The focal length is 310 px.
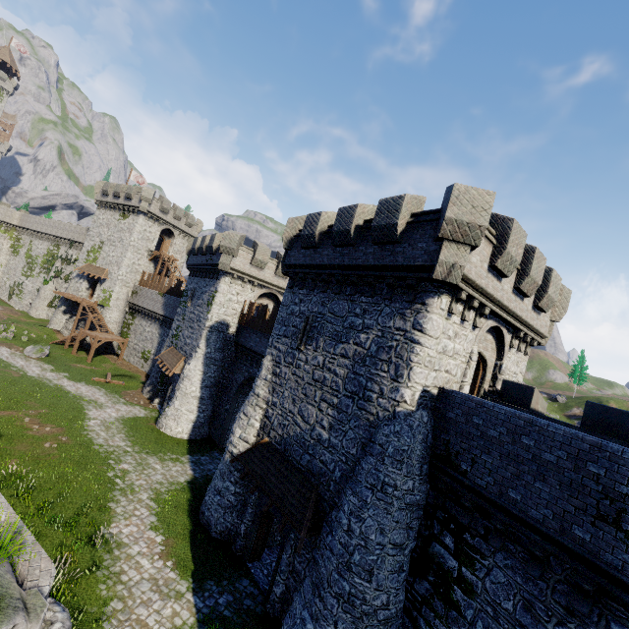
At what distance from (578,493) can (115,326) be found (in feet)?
160

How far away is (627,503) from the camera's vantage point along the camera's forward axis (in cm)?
678

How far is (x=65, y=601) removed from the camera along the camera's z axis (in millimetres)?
10398

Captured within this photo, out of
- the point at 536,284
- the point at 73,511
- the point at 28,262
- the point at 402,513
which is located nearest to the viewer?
the point at 402,513

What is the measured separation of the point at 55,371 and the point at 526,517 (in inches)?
1528

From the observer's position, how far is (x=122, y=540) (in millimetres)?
13695

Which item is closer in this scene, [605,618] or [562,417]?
[605,618]

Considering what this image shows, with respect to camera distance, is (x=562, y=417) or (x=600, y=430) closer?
(x=600, y=430)

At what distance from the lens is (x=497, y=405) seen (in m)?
9.66

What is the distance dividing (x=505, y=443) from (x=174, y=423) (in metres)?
23.8

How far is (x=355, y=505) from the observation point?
412 inches

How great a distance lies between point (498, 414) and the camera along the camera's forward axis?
952 centimetres

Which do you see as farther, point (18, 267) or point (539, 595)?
point (18, 267)

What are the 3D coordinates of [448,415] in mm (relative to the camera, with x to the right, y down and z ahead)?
(4649, 3491, 10898)

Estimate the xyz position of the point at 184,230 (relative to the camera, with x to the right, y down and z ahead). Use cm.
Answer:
(-2070, -1336, 5000)

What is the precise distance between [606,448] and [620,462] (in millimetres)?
330

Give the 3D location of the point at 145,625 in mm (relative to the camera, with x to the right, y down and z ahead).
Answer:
(-5652, 10432, 10547)

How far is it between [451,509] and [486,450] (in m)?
2.56

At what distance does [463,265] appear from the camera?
1031cm

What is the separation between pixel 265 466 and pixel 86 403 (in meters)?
20.6

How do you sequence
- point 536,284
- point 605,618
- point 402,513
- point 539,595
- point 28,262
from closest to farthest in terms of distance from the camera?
1. point 605,618
2. point 539,595
3. point 402,513
4. point 536,284
5. point 28,262

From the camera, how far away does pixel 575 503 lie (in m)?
7.48

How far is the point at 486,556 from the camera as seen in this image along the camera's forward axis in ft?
30.0
